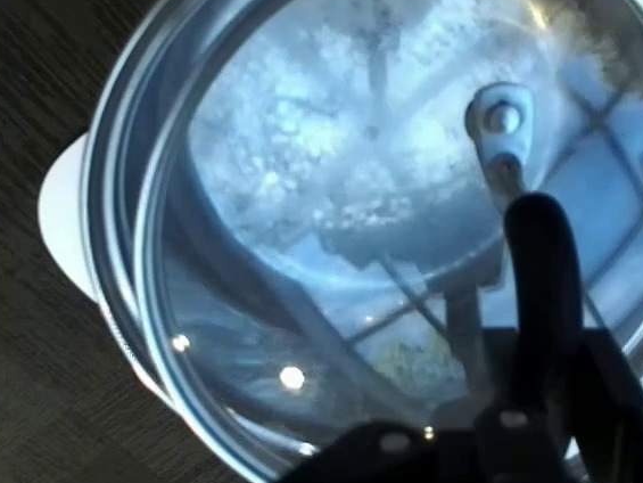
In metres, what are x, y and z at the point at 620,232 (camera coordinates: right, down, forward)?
(0.090, -0.003, 0.246)

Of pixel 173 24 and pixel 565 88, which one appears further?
pixel 565 88

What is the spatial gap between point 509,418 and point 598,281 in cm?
13.9

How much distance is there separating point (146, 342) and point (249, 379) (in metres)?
0.038

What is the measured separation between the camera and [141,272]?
228 millimetres

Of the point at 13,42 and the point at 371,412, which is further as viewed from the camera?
the point at 13,42

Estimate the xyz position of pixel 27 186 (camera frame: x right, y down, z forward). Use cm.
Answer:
(-34.3, -6.3, 102.5)

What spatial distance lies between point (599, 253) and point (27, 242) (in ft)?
3.023

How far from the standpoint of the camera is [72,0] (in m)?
0.932

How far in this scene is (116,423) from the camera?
3.895ft

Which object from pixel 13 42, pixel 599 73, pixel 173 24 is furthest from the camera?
pixel 13 42

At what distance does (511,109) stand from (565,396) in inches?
4.29

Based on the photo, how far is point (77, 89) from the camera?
3.199ft

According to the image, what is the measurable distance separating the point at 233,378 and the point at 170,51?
98 millimetres

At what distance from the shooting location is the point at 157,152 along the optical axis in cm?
22.1

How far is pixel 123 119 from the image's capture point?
0.219 metres

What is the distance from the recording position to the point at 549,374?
5.90 inches

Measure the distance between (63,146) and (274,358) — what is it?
2.637 ft

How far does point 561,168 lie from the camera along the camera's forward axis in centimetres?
24.6

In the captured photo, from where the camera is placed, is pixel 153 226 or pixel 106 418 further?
pixel 106 418

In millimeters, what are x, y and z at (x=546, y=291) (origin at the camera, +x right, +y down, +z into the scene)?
(45, 10, 163)

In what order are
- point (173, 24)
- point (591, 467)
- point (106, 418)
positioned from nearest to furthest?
point (591, 467) → point (173, 24) → point (106, 418)

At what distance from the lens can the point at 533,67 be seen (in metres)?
0.244
